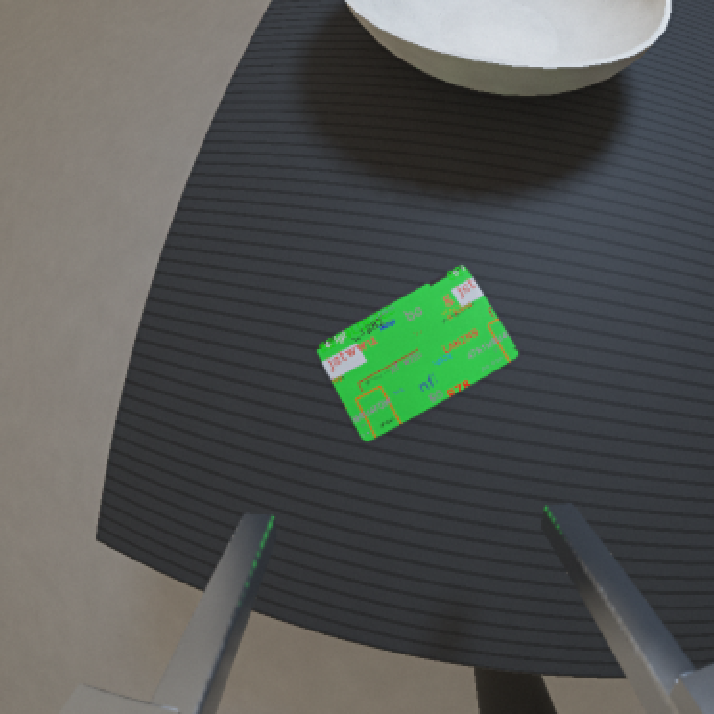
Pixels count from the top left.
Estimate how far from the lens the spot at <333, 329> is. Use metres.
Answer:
0.232 m.
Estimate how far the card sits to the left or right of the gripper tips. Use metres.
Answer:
Right: 0.008 m.
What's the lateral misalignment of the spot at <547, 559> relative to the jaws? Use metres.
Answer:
Right: 0.072 m.
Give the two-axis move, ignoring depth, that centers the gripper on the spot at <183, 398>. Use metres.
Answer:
Left: 0.116 m, up: 0.008 m.
